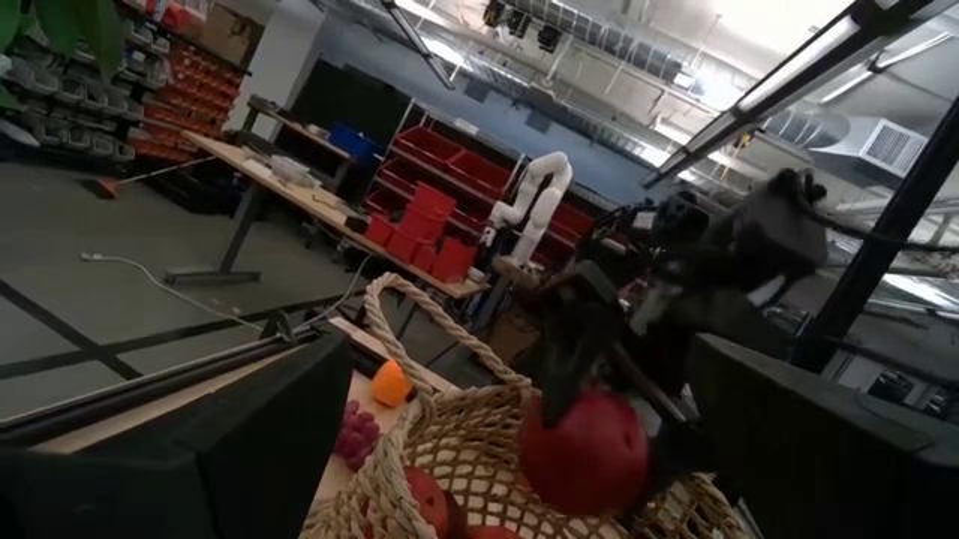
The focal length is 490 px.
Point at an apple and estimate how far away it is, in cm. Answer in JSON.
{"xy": [585, 457], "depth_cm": 28.8}
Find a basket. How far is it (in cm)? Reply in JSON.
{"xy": [451, 436], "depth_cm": 42.8}
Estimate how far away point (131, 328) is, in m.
2.28
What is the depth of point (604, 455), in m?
0.29
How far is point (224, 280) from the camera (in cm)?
328.1
